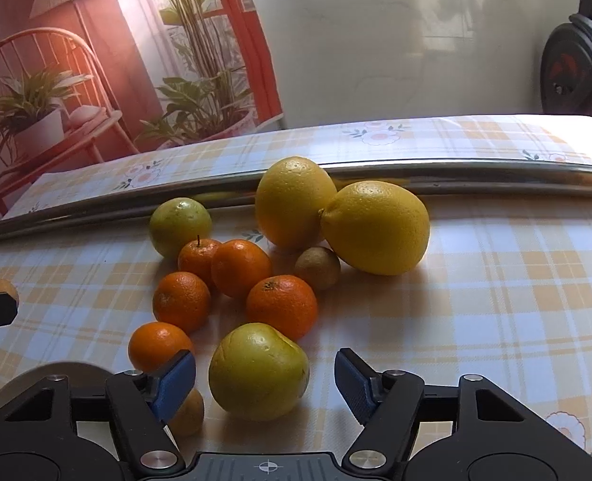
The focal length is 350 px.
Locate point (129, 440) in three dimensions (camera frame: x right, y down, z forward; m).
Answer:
(-0.033, 0.040, 0.057)

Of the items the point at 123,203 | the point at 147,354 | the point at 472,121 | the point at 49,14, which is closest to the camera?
the point at 147,354

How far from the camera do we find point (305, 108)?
134.5 cm

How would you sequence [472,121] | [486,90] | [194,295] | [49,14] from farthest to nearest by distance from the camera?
[486,90] > [49,14] > [472,121] > [194,295]

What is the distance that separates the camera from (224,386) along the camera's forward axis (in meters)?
0.120

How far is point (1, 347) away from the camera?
23.3cm

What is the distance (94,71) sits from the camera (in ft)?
2.446

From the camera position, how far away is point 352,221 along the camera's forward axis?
0.193 metres

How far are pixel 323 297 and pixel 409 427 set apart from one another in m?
0.149

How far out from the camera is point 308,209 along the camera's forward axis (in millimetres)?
219

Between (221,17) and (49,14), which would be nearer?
(49,14)

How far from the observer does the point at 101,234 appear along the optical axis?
1.059 feet

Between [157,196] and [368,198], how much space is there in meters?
0.200

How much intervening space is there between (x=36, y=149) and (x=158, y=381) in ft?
3.112

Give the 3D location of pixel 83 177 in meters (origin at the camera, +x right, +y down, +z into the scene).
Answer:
(-0.312, -0.101, 0.455)

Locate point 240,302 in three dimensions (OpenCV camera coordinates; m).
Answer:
(-0.036, 0.039, 0.224)

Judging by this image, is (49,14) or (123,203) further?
(49,14)

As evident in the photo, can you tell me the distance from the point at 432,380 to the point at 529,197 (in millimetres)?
177

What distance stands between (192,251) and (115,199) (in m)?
0.149

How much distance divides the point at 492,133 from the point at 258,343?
0.340m

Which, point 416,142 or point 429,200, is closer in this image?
point 429,200

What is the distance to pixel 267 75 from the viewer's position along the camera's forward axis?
106.7 centimetres

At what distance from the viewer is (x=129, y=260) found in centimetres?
28.3
